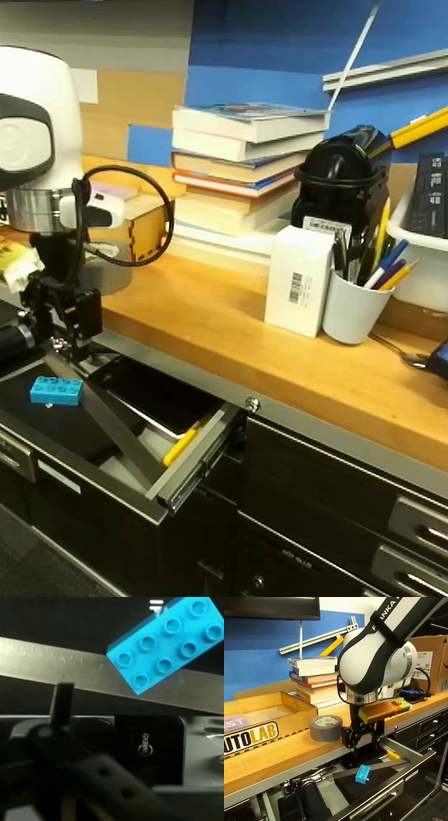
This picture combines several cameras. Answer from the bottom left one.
Question: Please determine how far apart the metal ruler near x=19, y=657 and the block near x=169, y=638 are.
A. 4.4 cm
B. 6.4 cm
C. 9.4 cm
D. 3.0 cm
Answer: C.

Question: Tell me the actual length of the block near x=169, y=638.
A. 6.9 cm
B. 4.0 cm
Answer: A.

Question: How far into the scene is the metal ruler near x=19, y=657, counting from the camera?
A. 24.6 cm
B. 2.9 cm
C. 12.1 cm
D. 5.9 cm
Answer: A.

Question: Please work out how wide the block near x=169, y=638 is.
A. 2.0 cm
B. 1.1 cm
C. 3.7 cm
Answer: C.

